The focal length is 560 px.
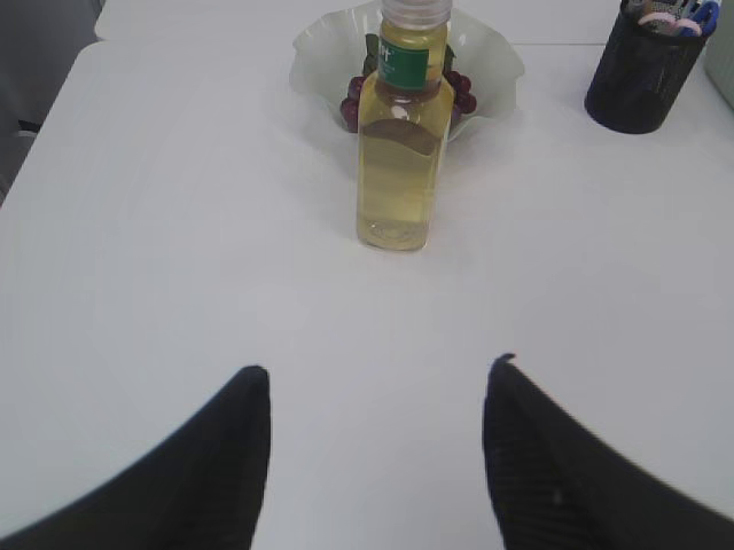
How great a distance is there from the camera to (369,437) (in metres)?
0.355

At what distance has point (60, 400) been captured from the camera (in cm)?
36.6

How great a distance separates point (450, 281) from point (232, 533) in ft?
1.160

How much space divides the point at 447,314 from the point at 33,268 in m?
0.315

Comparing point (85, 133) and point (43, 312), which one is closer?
point (43, 312)

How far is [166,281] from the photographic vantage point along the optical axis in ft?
1.404

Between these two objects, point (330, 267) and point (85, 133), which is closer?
point (330, 267)

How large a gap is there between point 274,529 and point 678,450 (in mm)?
252

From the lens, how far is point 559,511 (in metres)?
0.079

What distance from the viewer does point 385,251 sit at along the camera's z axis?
17.77 inches

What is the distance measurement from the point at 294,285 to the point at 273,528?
6.68 inches

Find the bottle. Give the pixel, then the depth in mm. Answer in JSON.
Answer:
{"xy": [400, 149], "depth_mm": 368}

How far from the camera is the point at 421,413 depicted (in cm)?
36.6

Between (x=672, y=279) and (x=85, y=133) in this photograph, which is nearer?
(x=672, y=279)

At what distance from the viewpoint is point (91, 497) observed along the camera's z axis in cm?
7.3

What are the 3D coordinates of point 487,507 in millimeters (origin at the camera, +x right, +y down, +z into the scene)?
(70, 146, 331)

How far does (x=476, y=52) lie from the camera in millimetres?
571

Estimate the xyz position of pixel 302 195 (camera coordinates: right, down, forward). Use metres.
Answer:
(-0.056, -0.054, 0.489)
